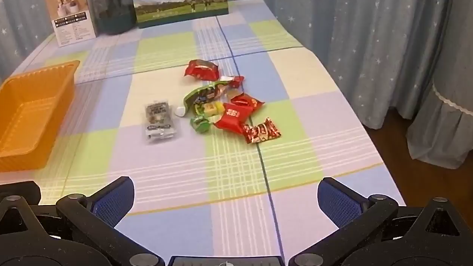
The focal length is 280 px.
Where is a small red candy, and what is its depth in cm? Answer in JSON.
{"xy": [198, 68], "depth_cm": 52.8}
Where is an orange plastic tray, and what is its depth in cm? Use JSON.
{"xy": [14, 134], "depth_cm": 46.2}
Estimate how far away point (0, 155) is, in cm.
32.6
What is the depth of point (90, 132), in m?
0.453
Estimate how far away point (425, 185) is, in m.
1.113
